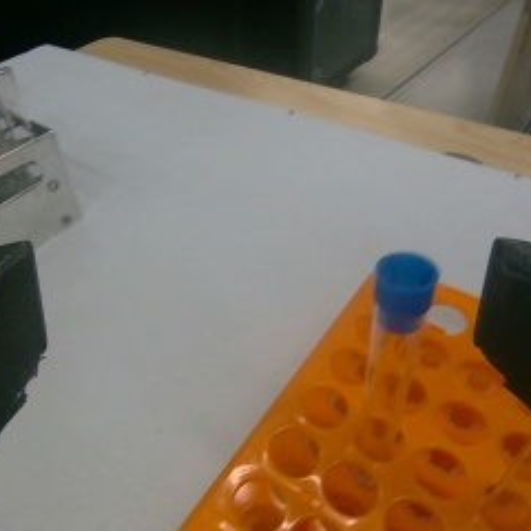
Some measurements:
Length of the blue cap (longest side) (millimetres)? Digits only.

22

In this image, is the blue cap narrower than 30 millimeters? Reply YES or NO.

YES

